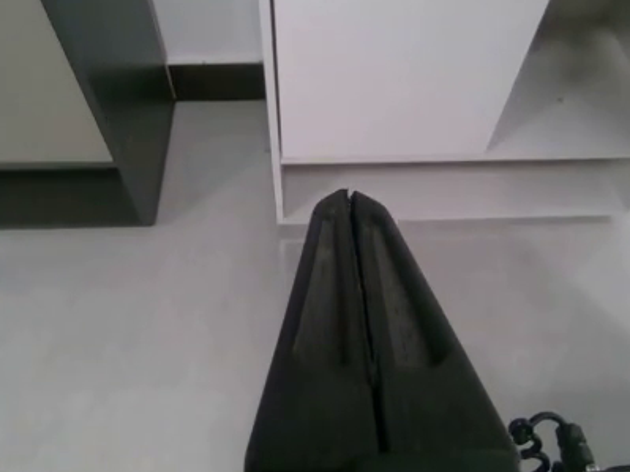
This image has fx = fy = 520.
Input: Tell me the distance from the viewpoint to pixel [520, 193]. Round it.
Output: Around 69 cm
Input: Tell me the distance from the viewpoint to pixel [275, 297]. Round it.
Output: Around 64 cm
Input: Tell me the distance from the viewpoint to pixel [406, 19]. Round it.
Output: Around 44 cm
